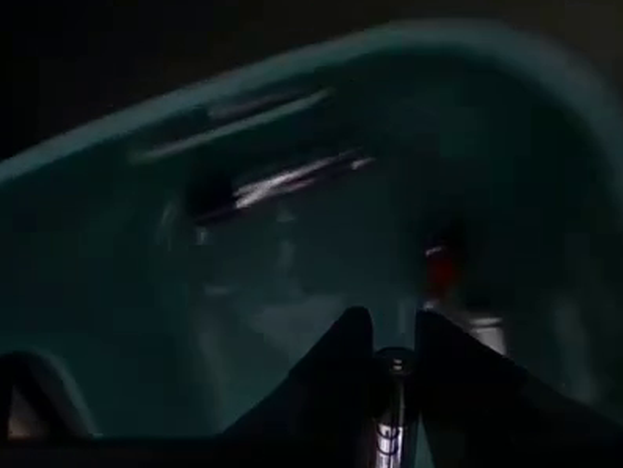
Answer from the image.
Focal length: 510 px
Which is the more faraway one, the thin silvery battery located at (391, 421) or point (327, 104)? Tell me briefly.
Point (327, 104), by depth.

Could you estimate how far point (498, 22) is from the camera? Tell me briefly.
0.117 m, roughly.

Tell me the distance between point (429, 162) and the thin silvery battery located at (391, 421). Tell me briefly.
About 0.065 m.

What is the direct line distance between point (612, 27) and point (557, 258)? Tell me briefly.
Best guess: 0.058 m.

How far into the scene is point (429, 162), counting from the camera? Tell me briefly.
The camera is 0.129 m from point (429, 162).

